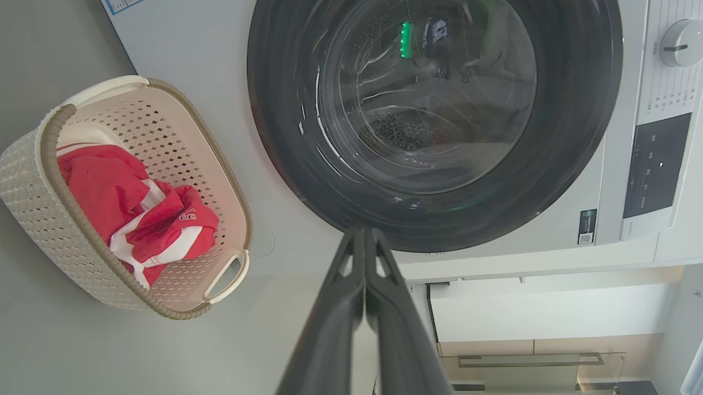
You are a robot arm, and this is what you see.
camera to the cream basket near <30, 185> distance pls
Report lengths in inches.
11.8 inches.
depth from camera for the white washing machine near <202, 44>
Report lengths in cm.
47.4 centimeters.
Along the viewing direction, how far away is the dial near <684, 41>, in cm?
33.5 centimeters.
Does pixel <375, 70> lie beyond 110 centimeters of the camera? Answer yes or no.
No.
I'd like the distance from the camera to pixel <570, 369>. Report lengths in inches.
132.4 inches.
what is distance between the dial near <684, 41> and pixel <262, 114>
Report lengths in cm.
54.4 centimeters.
